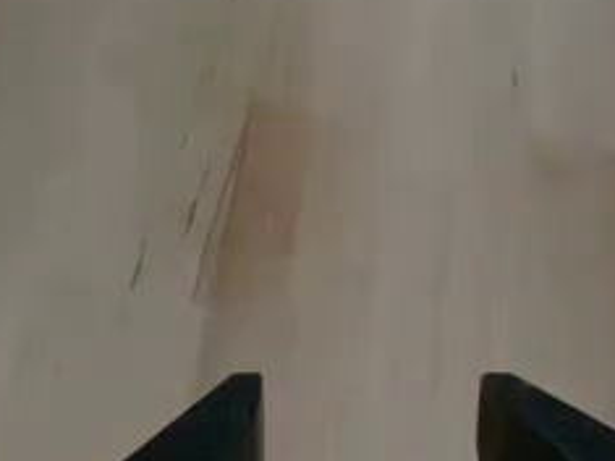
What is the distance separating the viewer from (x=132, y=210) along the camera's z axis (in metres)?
0.239

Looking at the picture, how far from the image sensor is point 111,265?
22.9cm

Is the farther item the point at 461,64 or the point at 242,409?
the point at 461,64

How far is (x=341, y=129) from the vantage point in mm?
270

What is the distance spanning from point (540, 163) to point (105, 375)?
156 mm

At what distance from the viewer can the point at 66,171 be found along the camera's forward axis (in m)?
0.241

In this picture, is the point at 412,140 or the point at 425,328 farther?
the point at 412,140

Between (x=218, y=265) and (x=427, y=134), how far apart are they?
0.281 ft

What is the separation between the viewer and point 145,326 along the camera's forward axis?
22.2 cm

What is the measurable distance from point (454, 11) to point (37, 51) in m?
0.145

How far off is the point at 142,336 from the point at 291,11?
0.424ft

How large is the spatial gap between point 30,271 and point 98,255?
1.8 centimetres

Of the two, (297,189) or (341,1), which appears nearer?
(297,189)

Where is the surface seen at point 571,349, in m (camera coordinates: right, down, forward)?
(0.078, 0.035, 0.248)

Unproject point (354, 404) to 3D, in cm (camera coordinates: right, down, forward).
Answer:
(1.2, 4.7, 22.4)

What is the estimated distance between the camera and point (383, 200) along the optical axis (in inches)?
10.21

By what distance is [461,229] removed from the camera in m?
0.260

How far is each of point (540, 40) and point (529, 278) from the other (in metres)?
0.101

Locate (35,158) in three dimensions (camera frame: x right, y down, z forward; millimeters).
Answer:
(-77, -20, 240)

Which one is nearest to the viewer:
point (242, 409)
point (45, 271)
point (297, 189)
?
point (242, 409)

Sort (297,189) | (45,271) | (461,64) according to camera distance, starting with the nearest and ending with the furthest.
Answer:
1. (45,271)
2. (297,189)
3. (461,64)

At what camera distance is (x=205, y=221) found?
24.2cm

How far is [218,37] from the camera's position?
278 mm
